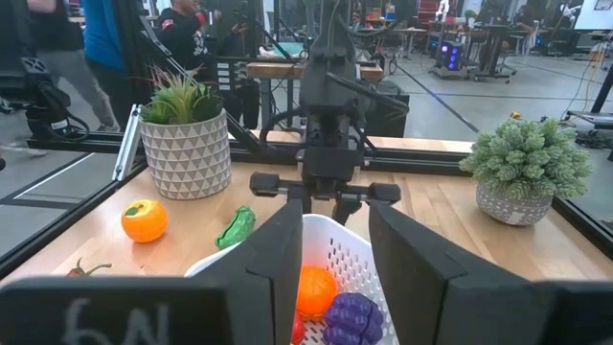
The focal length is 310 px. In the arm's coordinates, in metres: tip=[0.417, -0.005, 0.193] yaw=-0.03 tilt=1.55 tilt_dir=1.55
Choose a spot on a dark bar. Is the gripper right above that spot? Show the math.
Dark bar: pixel (105, 311)
Where the gripper would land: below the image
Error right in the image ≈ -0.033 m
Error up in the image ≈ -0.069 m, after correcting for the viewing angle (in raw pixels, the point is above the landing spot)
Image right, in the arm's axes = (cos(yaw), sin(yaw)) = (cos(-0.03), sin(-0.03)) = (1.000, -0.030)
Image up, in the arm's axes = (-sin(yaw), cos(yaw)) = (0.030, 1.000)
Move = error right × image right + error up × image up = -0.033 × (1.000, -0.030) + (-0.069) × (0.030, 1.000) = (-0.035, -0.068) m
Goal = tip + move = (0.417, -0.005) + (-0.035, -0.068) = (0.382, -0.073) m
Distance to move = √((-0.035)² + (-0.068)²) = 0.076 m
Lined up (within 0.02 m)? 0.076 ≥ 0.02, so no
